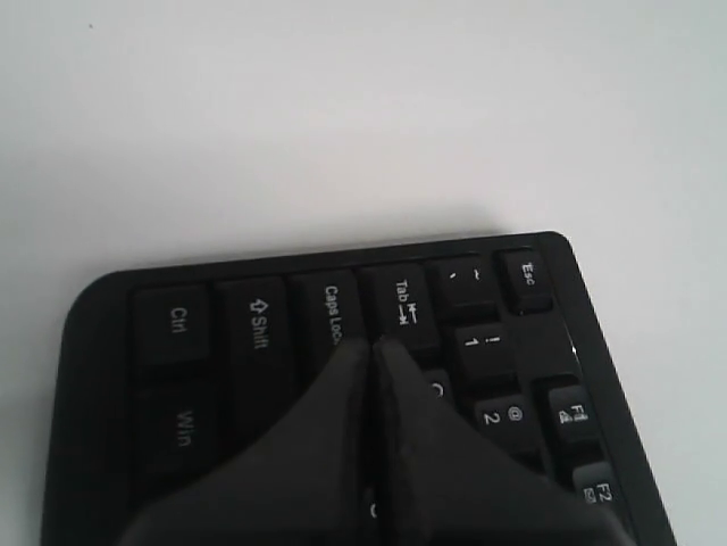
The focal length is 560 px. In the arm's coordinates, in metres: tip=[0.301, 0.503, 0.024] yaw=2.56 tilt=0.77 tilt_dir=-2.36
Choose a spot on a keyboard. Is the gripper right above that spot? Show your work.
Keyboard: pixel (185, 358)
Where the gripper would land: (341, 422)
Offset right in the image ≈ -0.040 m
Offset up in the image ≈ 0.011 m
Image right, in the arm's axes = (cos(yaw), sin(yaw)) = (cos(2.56), sin(2.56)) = (-0.836, 0.549)
Image up, in the arm's axes = (-sin(yaw), cos(yaw)) = (-0.549, -0.836)
Move = offset right * image right + offset up * image up = -0.040 * (-0.836, 0.549) + 0.011 * (-0.549, -0.836) = (0.027, -0.031) m
New position = tip + move = (0.301, 0.503) + (0.027, -0.031) = (0.328, 0.472) m
Length of the move = sqrt(0.027^2 + (-0.031)^2) = 0.041 m
Lined up (within 0.02 m)? 0.041 >= 0.02, so no
